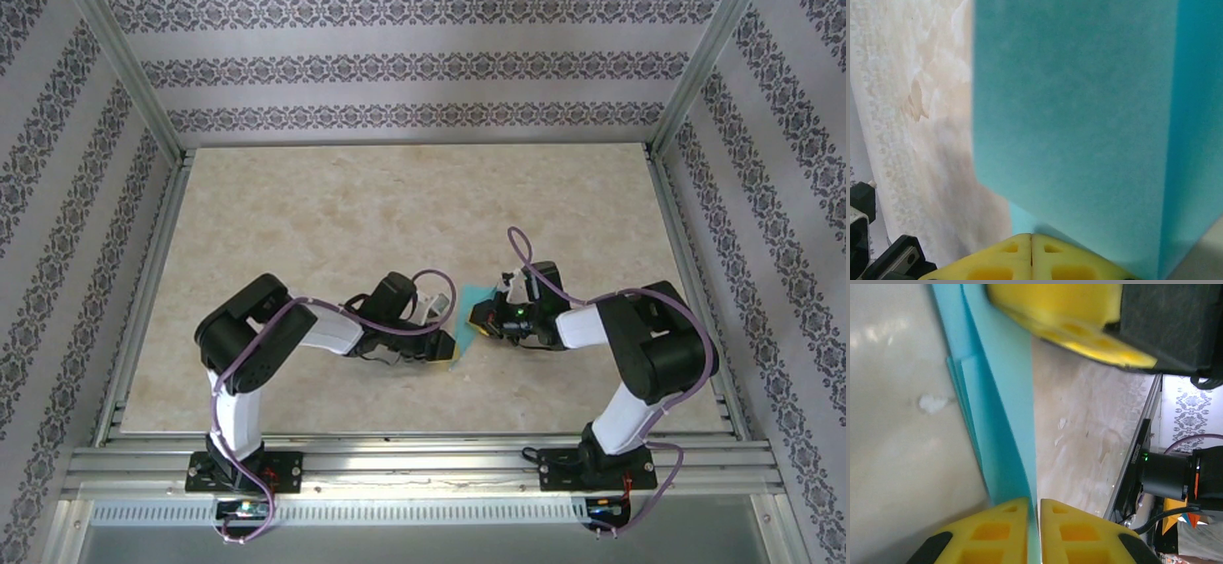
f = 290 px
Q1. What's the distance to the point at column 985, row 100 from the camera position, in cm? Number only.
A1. 10.3

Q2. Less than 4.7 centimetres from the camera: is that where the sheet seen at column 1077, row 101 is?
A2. No

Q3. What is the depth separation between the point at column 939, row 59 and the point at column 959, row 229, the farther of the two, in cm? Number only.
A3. 3.6

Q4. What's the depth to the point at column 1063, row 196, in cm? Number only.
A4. 8.0

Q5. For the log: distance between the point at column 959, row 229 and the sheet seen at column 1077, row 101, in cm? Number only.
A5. 14.0

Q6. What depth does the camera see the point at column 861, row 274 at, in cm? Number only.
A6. 15.2

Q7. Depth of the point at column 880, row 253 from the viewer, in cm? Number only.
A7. 69.6

